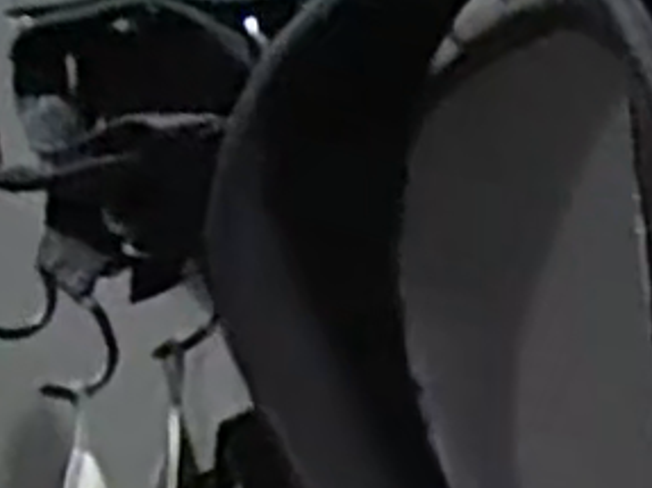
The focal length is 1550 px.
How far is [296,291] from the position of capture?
742mm

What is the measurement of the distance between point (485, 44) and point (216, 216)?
7.49 inches

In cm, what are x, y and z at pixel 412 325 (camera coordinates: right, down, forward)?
(4.6, 4.3, 81.6)

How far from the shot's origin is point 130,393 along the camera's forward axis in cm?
88.2

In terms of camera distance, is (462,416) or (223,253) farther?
(462,416)

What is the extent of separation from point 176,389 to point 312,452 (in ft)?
0.50

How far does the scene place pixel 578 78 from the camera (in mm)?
758

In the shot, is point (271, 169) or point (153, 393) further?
point (153, 393)

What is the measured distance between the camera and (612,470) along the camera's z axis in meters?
0.77

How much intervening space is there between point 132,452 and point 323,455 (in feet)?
0.56

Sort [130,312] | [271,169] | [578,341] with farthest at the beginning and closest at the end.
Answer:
[130,312]
[578,341]
[271,169]

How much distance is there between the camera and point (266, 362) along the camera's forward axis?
2.415 ft

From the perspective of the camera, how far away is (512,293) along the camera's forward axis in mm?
806

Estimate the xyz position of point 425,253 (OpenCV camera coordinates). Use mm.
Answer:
(52, 5, 813)

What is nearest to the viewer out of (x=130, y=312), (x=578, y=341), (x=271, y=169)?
(x=271, y=169)

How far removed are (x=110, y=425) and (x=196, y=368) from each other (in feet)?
0.19

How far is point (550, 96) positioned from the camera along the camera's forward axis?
2.530ft

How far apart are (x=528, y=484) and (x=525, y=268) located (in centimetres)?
11.3

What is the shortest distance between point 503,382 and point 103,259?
23.4 cm

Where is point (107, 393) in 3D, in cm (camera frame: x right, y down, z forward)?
(-12.4, 8.5, 88.2)

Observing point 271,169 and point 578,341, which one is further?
point 578,341

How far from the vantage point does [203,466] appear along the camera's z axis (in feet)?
2.91

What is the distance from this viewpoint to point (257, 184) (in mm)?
697
